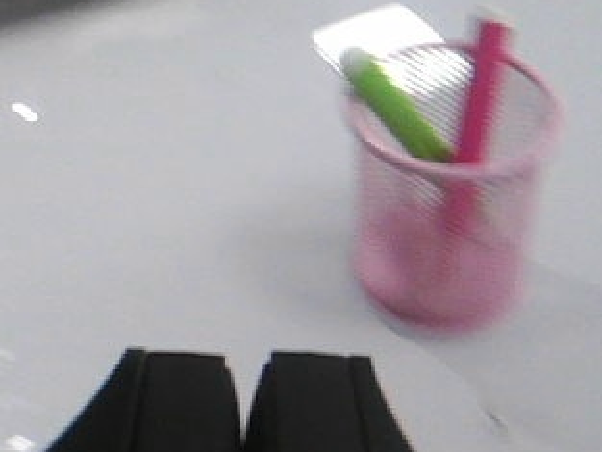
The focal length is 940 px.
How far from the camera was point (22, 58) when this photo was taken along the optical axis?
597 millimetres

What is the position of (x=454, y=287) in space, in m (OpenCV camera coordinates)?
(0.067, 0.027, 0.415)

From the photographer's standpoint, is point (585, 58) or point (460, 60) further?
point (585, 58)

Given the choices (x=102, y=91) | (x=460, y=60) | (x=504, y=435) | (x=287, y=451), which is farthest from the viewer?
(x=102, y=91)

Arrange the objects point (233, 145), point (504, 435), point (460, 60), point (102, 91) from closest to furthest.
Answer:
point (504, 435), point (460, 60), point (233, 145), point (102, 91)

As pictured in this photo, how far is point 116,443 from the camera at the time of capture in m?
0.093

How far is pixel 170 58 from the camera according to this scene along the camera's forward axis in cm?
59.5

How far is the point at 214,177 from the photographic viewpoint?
51.5 cm

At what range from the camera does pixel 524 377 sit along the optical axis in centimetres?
42.1

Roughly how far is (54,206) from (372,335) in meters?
0.187

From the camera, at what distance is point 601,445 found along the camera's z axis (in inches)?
15.64

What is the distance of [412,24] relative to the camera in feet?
2.027

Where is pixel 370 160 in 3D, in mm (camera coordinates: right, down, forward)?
(28, -27, 385)

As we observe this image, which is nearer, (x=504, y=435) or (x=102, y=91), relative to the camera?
(x=504, y=435)

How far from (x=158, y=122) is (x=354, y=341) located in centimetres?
19.5

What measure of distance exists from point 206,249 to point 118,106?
134mm

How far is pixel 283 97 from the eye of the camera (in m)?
0.565

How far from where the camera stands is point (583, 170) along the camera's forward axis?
515mm

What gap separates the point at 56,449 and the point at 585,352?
0.373 m

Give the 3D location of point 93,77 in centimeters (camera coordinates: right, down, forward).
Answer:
(-13.0, -9.2, 58.1)

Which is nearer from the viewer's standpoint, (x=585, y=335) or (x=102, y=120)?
(x=585, y=335)

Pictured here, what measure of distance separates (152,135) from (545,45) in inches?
9.96

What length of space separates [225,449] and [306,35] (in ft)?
1.755
